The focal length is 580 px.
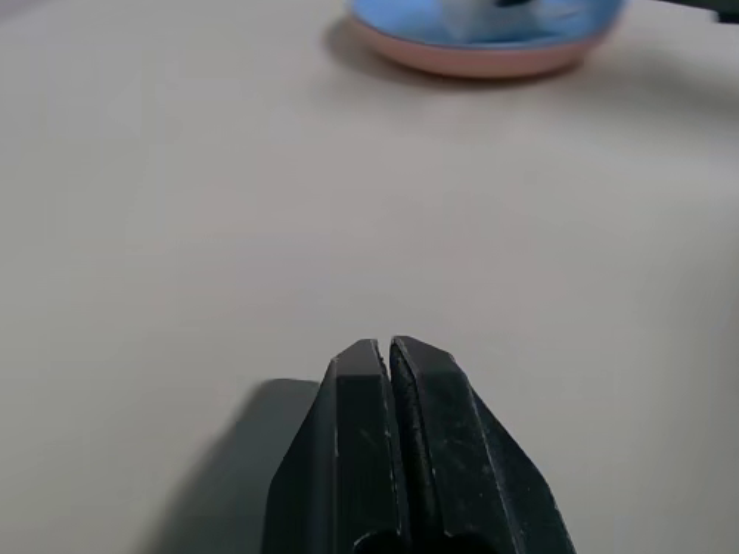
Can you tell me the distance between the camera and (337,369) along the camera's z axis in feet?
0.268

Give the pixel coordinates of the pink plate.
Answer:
(478,61)

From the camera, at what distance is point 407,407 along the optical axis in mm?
72

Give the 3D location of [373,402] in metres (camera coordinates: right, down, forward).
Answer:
(0.000, 0.016, 0.073)

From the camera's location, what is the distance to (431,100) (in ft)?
1.153

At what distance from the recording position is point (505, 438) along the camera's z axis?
7.0 cm

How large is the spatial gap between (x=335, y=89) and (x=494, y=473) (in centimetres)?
33.3

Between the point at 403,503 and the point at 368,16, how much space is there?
41.1 centimetres

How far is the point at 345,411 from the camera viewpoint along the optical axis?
0.234 ft

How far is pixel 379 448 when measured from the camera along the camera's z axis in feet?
0.218

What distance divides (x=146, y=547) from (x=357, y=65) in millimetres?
324

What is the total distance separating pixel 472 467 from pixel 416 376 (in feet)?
0.051

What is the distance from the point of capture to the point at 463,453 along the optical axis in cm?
6.5

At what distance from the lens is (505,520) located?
0.193 ft

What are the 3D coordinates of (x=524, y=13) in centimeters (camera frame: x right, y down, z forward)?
(10.4, -17.8, 41.0)
